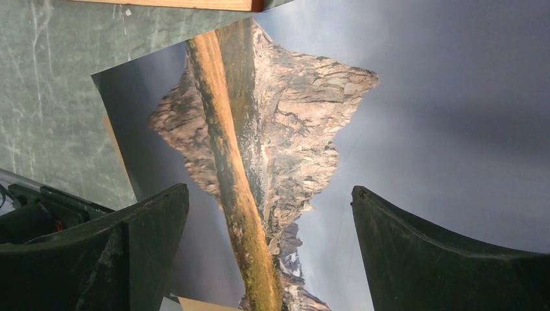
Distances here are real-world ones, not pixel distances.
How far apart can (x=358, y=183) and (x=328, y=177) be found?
0.025 meters

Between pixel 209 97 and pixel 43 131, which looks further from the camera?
pixel 43 131

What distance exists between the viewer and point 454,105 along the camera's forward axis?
0.600 ft

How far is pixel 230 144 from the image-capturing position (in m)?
0.266

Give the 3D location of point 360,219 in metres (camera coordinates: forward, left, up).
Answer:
(0.131, -0.038, -0.030)

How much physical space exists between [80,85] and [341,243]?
34.8cm

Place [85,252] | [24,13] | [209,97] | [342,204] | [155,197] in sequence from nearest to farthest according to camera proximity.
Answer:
[85,252], [155,197], [342,204], [209,97], [24,13]

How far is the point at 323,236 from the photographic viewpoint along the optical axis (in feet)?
0.834

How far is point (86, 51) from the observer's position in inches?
12.25

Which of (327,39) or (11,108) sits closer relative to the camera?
(327,39)

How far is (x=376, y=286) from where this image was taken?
0.110m

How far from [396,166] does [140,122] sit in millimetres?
266

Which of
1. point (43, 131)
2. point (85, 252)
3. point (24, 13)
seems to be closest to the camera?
point (85, 252)

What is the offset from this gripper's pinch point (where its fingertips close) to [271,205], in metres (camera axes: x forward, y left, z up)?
(0.121, 0.003, -0.031)

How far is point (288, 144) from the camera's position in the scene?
240mm

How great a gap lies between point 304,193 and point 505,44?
0.565 ft

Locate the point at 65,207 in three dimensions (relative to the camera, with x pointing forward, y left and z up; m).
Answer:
(0.438, 0.338, -0.083)

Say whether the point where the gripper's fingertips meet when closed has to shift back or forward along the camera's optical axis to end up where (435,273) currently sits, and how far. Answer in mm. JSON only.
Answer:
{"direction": "back", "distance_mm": 81}

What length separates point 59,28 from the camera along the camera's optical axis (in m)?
0.316

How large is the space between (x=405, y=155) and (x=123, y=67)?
289 millimetres

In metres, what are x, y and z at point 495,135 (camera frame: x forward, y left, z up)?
(0.180, -0.139, 0.012)

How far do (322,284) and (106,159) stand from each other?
0.309 metres

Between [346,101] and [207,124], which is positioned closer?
[346,101]

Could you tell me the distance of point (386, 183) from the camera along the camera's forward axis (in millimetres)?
216

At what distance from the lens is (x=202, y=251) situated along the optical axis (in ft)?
1.097

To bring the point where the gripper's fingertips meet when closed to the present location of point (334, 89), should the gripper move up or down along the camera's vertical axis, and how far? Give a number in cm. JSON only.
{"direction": "up", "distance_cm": 6.7}

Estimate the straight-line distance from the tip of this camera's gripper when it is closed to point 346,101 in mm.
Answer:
100
